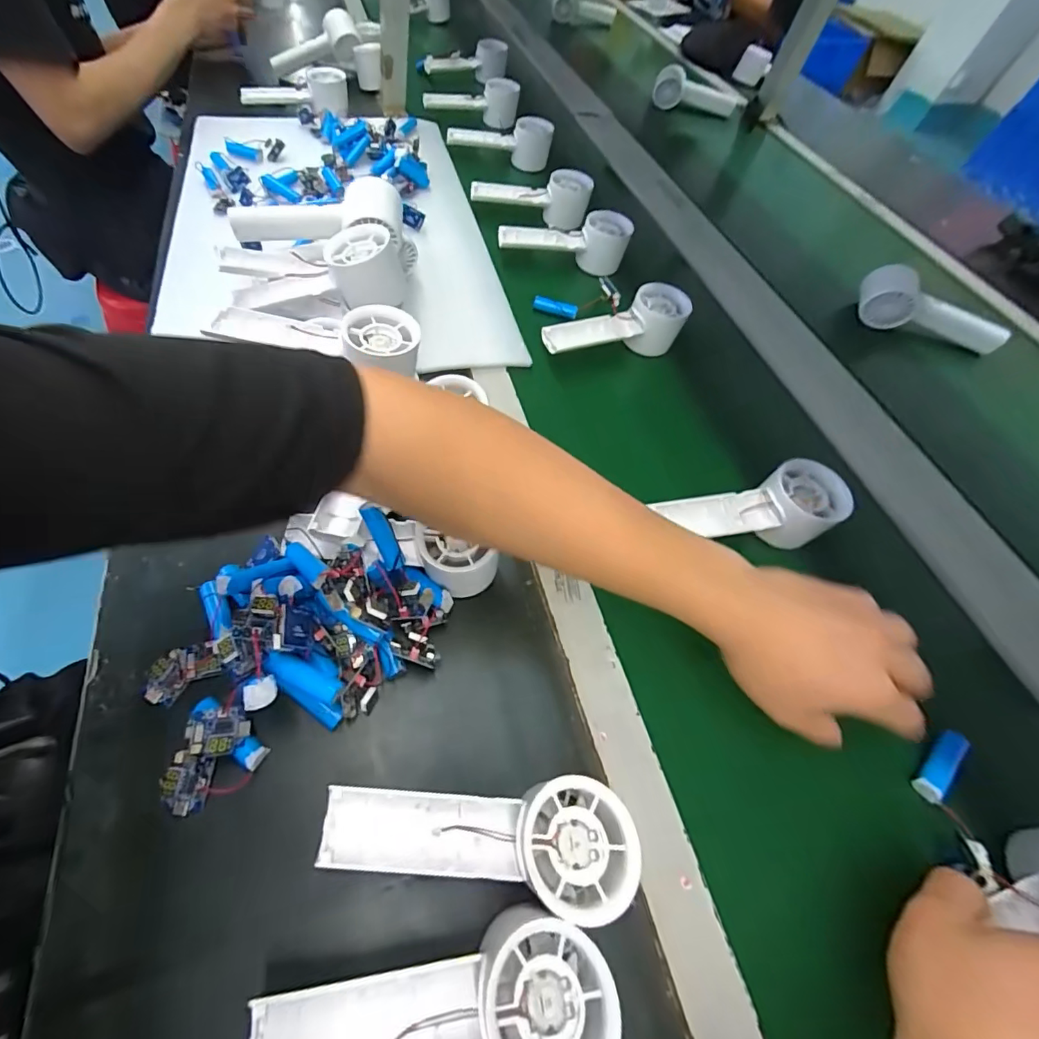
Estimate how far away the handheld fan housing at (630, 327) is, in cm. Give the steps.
Edge pixels: (549, 353), (687, 295)
True span ~ 15.9 cm
Span in pixels = sqrt((687 - 549)**2 + (353 - 295)**2) = 150 px
Focal length ~ 490 px
Distance from the camera = focal length * true span / span in pixels = 490 * 15.9 / 150 = 51.9 cm
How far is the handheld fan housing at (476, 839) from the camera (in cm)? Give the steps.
Edge pixels: (329, 794), (641, 866)
True span ~ 17.0 cm
Span in pixels = sqrt((641 - 329)**2 + (866 - 794)**2) = 320 px
Distance from the camera = focal length * true span / span in pixels = 490 * 17.0 / 320 = 26.0 cm
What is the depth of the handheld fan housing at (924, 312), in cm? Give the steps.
Edge pixels: (858, 293), (1009, 330)
True span ~ 19.0 cm
Span in pixels = sqrt((1009 - 858)**2 + (330 - 293)**2) = 155 px
Distance from the camera = focal length * true span / span in pixels = 490 * 19.0 / 155 = 60.1 cm
